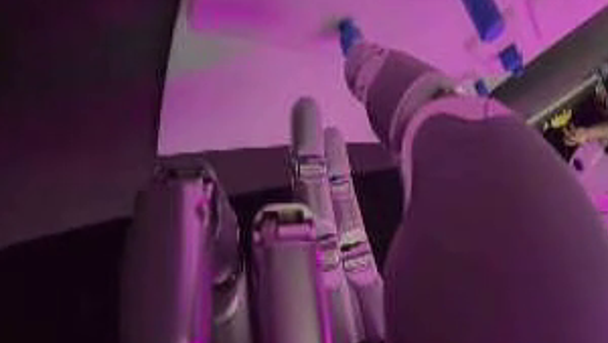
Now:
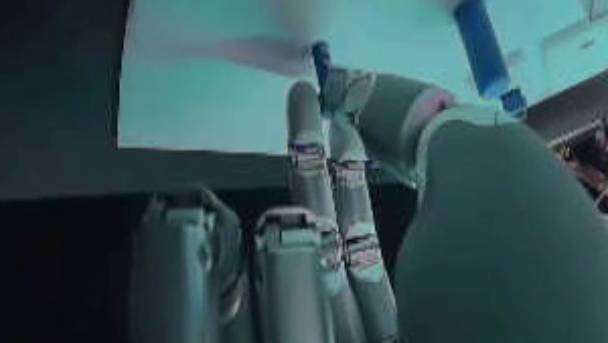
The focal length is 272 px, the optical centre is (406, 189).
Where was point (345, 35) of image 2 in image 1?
[366, 10]
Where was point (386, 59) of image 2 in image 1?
[398, 33]
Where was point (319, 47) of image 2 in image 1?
[345, 23]
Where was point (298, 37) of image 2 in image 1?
[326, 19]
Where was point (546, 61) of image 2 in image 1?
[535, 14]
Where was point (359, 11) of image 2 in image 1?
out of view
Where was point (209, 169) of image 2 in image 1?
[241, 168]
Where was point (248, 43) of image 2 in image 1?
[284, 28]
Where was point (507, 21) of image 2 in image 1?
out of view
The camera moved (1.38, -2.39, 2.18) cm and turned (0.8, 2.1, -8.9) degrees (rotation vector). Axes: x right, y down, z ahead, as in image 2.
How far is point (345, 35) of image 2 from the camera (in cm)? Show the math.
Match in image 1: (366, 10)
Lens distortion: too large to triangulate
Depth ≈ 12.9 cm
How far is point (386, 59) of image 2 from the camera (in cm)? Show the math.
Match in image 1: (398, 33)
Lens distortion: too large to triangulate
Depth ≈ 16.0 cm
